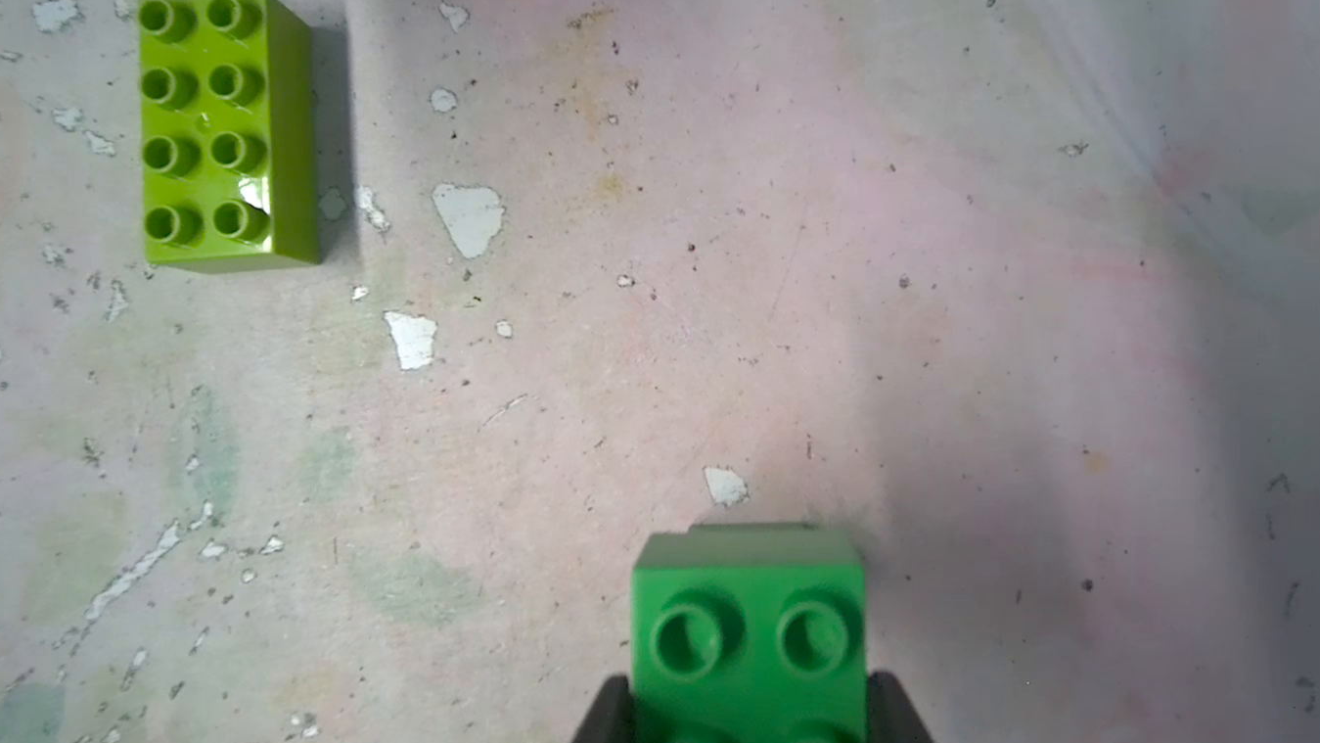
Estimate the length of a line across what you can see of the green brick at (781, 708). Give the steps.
Real size ~ 2.9 cm
Opposite edges: (635, 708), (865, 708)
Apparent size = 865 - 635 = 230 px
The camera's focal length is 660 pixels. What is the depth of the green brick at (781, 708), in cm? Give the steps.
Distance from the camera = focal length * real size / apparent size = 660 * 2.9 / 230 = 8.3 cm
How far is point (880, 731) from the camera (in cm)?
8.0
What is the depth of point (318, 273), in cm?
18.5
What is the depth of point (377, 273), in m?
0.19
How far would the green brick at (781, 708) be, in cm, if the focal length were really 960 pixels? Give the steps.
Distance from the camera = focal length * real size / apparent size = 960 * 2.9 / 230 = 12.1 cm
